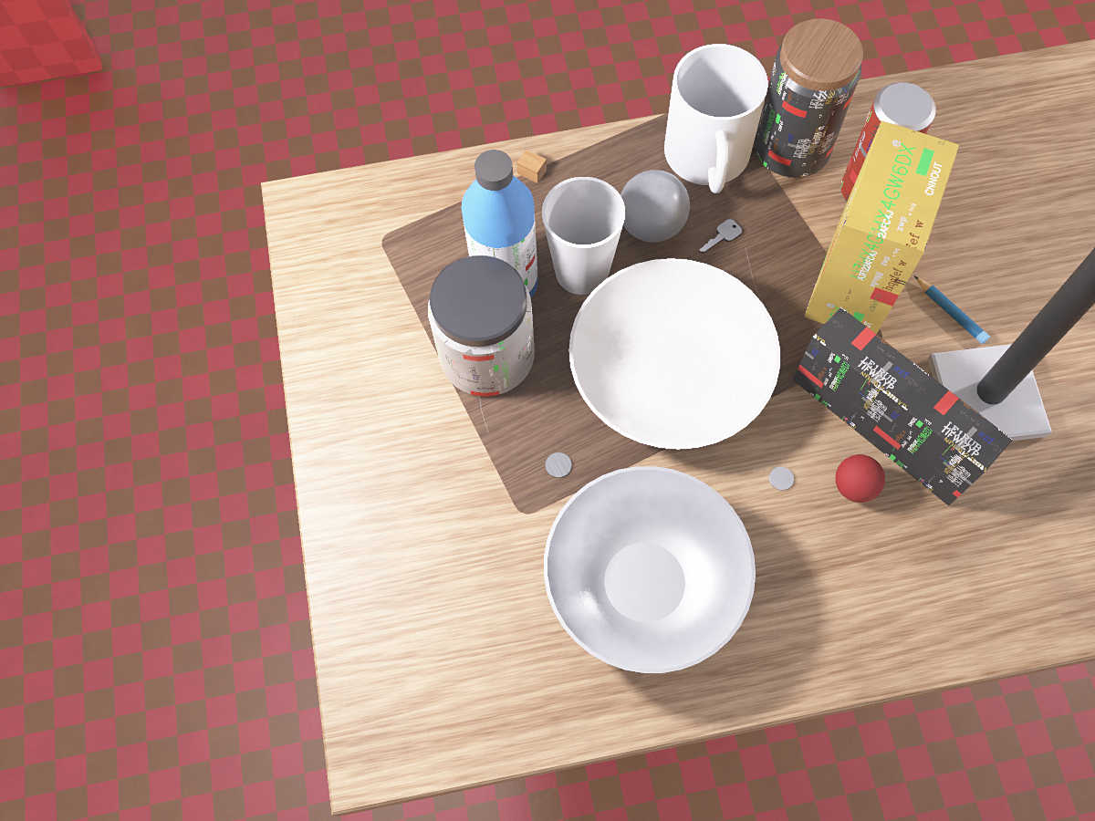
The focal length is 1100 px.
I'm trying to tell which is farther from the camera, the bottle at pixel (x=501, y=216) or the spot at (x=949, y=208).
spot at (x=949, y=208)
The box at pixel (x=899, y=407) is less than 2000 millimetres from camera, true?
yes
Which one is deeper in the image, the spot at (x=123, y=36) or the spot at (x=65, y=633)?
spot at (x=123, y=36)
